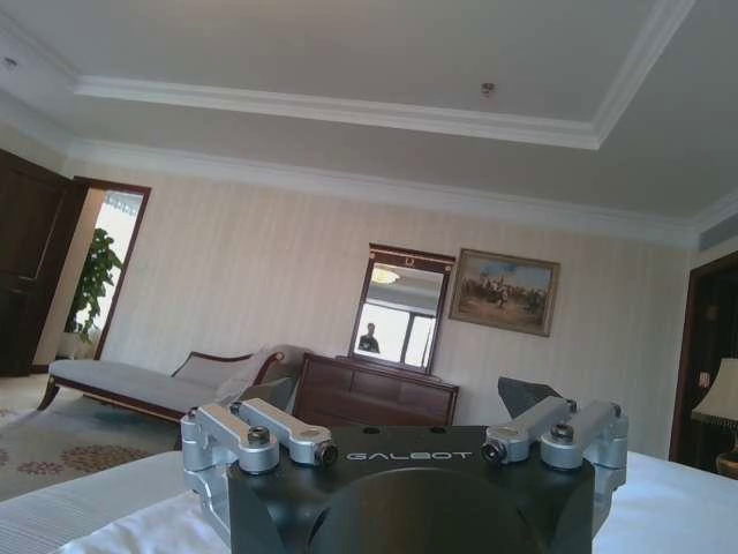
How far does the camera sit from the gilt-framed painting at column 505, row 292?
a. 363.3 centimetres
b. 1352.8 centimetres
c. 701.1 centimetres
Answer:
a
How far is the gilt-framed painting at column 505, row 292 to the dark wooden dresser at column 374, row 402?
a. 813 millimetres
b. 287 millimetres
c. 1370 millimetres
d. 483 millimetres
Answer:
c
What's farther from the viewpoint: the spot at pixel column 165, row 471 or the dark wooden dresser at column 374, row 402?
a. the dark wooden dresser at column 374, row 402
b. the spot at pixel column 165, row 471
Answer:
a
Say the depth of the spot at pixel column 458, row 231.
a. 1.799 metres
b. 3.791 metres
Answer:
b
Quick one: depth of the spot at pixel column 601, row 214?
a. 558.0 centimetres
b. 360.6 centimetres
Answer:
b
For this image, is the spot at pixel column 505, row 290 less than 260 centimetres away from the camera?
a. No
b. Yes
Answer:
a
